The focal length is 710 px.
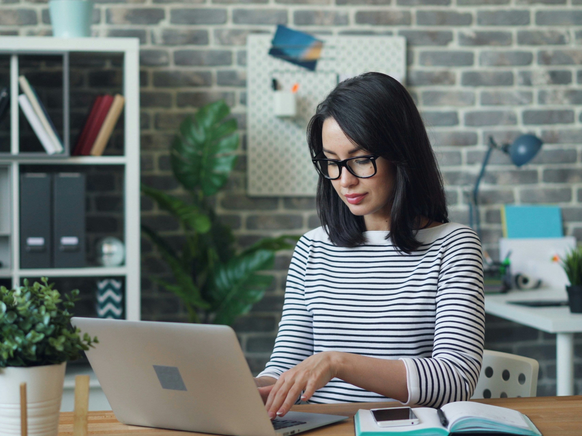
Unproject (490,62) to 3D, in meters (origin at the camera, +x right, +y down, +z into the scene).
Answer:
(0.89, -0.70, 3.18)

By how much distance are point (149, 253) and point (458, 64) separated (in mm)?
1594

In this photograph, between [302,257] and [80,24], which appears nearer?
[302,257]

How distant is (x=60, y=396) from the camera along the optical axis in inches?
39.8

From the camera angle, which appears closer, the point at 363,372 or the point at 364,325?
the point at 363,372

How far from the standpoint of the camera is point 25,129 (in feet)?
9.65

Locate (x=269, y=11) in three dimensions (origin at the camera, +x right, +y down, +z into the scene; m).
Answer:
(-0.09, -0.89, 3.06)

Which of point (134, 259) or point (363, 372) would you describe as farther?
point (134, 259)

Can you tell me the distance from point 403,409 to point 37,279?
1954mm

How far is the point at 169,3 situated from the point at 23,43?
716mm

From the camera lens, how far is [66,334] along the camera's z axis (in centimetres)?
97

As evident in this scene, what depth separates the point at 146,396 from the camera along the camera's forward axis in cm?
113

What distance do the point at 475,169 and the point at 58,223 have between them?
70.5 inches

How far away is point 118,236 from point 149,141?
0.42 m

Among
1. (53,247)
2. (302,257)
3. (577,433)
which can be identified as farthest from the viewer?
(53,247)

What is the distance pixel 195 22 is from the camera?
3.03 m

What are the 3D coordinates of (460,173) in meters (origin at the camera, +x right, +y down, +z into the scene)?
(0.76, -0.20, 3.18)

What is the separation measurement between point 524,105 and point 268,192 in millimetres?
1220

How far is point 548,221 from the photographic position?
10.5ft

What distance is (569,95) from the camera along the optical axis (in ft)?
10.6

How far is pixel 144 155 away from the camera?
9.93 feet

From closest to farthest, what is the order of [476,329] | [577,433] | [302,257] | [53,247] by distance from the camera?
[577,433], [476,329], [302,257], [53,247]

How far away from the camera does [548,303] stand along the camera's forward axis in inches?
101
